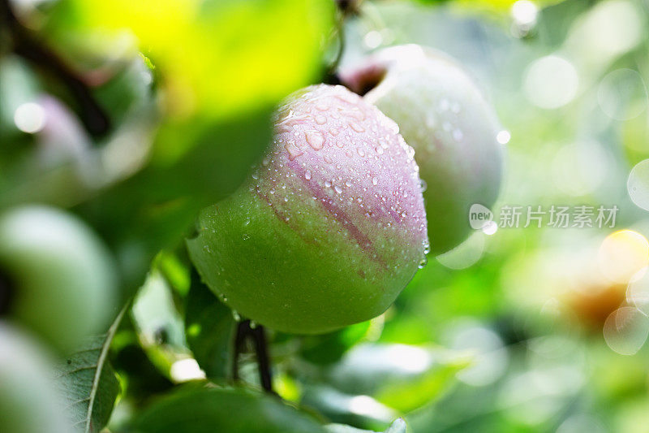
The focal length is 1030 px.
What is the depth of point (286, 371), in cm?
37.3
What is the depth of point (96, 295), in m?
0.182
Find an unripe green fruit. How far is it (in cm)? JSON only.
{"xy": [317, 218], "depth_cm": 25.4}
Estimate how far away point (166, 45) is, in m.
0.182
